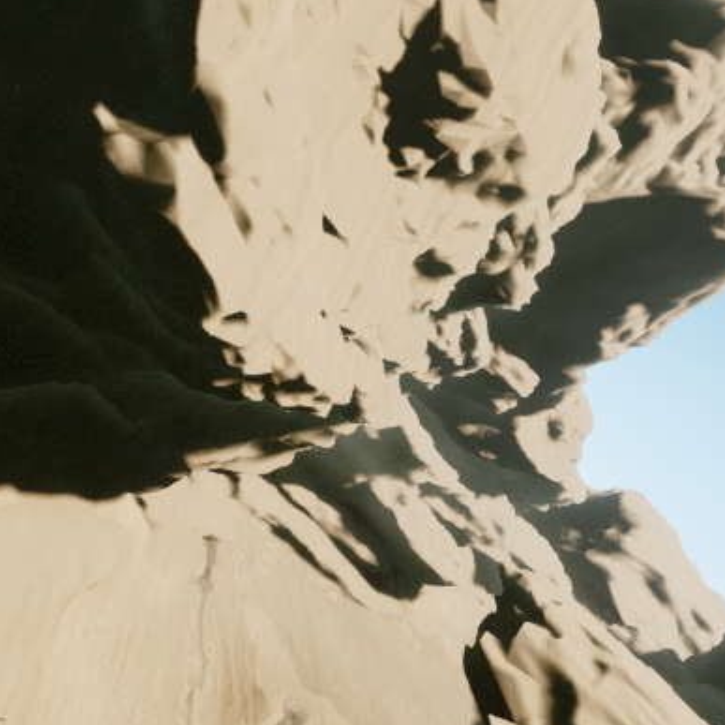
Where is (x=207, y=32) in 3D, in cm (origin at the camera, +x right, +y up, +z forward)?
(-220, 462, 857)

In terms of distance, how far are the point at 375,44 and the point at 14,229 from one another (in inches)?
472

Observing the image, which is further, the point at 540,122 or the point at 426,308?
the point at 426,308

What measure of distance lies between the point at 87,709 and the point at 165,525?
9850mm

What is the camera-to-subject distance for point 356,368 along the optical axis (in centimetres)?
1980

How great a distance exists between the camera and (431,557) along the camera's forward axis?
138ft

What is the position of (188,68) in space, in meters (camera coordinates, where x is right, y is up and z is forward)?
(-2.57, 4.29, 8.91)

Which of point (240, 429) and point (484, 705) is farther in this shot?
point (240, 429)

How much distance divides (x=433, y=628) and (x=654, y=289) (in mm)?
31865

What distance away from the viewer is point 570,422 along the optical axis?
6265 cm

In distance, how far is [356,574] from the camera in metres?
40.4

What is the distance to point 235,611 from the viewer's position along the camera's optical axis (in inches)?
1239

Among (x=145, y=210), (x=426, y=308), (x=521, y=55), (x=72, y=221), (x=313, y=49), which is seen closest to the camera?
(x=145, y=210)

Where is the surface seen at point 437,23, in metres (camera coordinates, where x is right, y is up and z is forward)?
(2.23, 10.17, 18.49)

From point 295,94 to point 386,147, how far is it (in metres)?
6.59

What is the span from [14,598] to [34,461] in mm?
5564

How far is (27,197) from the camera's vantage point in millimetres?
9516

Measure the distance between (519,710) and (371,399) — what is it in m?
13.2

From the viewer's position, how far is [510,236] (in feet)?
105

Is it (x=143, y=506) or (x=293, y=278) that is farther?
(x=143, y=506)

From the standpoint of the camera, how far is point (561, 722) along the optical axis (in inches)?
385

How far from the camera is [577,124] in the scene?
23834 mm

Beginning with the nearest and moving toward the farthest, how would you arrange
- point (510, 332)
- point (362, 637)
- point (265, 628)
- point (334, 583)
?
point (265, 628)
point (362, 637)
point (334, 583)
point (510, 332)
